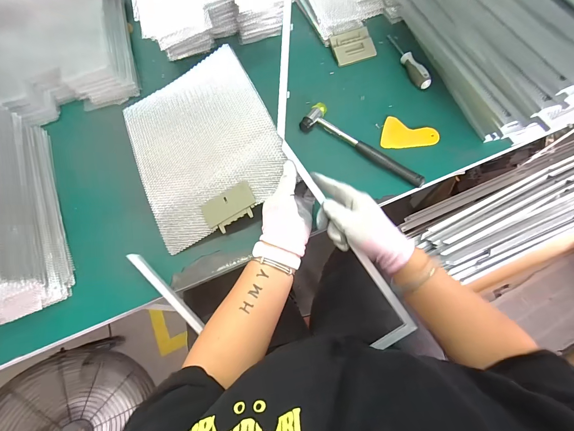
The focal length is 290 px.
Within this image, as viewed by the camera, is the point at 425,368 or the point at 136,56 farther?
the point at 136,56

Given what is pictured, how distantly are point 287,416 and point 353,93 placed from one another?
54.1 centimetres

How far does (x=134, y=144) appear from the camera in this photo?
1.730 ft

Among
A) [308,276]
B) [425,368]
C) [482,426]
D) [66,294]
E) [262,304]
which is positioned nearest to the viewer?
[482,426]

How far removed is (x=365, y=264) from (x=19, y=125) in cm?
63.8

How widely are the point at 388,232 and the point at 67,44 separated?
2.242ft

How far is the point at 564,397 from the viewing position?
23.8 cm

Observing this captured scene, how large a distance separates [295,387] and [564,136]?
727mm

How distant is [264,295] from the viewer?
37.4 cm

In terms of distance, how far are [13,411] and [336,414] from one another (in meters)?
0.928

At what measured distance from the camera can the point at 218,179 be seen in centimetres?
47.0

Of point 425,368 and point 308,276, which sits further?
point 308,276

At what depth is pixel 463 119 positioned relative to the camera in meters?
0.540

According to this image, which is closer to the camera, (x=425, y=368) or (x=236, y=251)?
(x=425, y=368)

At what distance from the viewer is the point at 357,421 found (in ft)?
0.761

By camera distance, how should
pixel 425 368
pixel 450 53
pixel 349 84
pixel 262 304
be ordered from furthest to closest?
pixel 349 84 → pixel 450 53 → pixel 262 304 → pixel 425 368

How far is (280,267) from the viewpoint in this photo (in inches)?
15.47

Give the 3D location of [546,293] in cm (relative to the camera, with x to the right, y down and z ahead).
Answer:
(72.4, 21.6, 79.7)

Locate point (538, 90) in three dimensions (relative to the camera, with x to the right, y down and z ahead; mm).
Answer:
(331, -165, 376)

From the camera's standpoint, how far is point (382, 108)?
0.564 m

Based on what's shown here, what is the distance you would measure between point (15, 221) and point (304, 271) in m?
0.899

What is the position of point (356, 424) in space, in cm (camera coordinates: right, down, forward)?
(5.6, 16.8, 23.0)

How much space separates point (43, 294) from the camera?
41.0 centimetres
